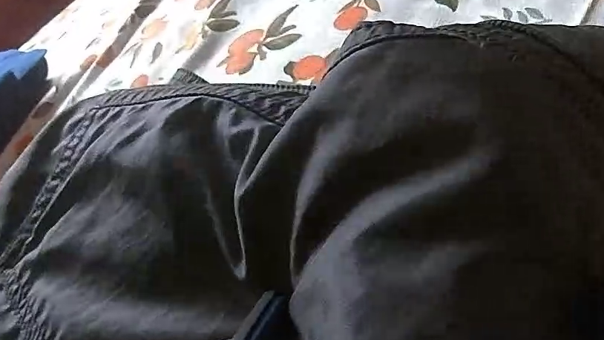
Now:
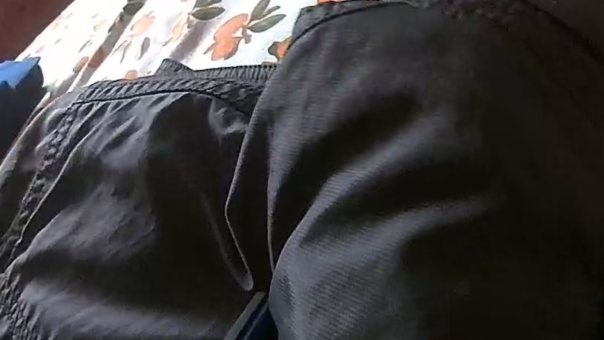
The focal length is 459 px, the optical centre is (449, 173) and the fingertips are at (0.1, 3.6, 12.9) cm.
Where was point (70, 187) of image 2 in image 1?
[81, 184]
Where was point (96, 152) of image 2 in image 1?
[107, 150]
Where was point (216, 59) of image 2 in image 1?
[230, 73]
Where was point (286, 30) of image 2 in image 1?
[304, 49]
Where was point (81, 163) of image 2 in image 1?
[92, 161]
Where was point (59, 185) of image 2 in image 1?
[71, 183]
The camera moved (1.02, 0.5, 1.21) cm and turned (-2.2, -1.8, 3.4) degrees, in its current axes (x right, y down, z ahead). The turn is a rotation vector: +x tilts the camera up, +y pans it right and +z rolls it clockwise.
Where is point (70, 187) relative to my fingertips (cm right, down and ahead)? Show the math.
In image 1: (81, 184)
Lens distortion: too large to triangulate
Depth ≈ 14.3 cm
Right of the camera ≈ -15.9 cm
Down from the camera ≈ 0.6 cm
From the fingertips = (right, down, depth) - fingertips = (-15.9, 0.6, 14.3) - (0.1, 3.6, 12.9) = (-16.0, -3.0, 1.4) cm
Between the fingers? no
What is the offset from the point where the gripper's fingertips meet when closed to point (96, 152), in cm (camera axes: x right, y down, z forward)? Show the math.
In image 1: (107, 150)
Lens distortion: too large to triangulate
Depth ≈ 14.3 cm
Right of the camera ≈ -14.1 cm
Down from the camera ≈ -0.9 cm
From the fingertips = (right, down, depth) - fingertips = (-14.1, -0.9, 14.3) - (0.1, 3.6, 12.9) = (-14.2, -4.5, 1.4) cm
Between the fingers? no
